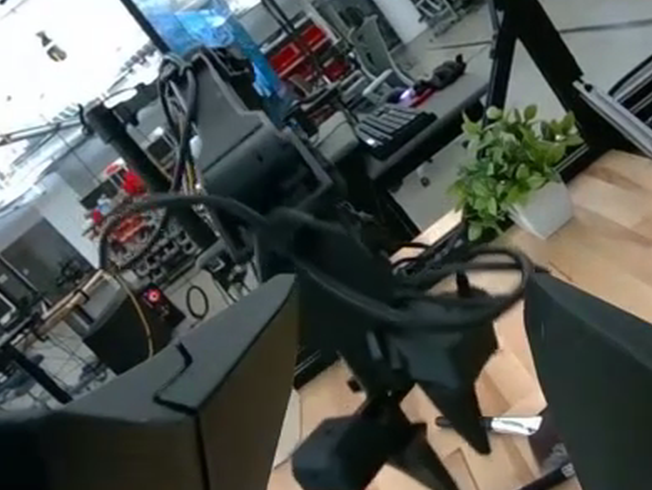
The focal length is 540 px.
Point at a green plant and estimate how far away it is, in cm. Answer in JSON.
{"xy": [519, 146], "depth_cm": 62.1}
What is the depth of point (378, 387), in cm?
34.3
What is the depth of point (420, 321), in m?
0.32
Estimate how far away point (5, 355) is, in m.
3.99
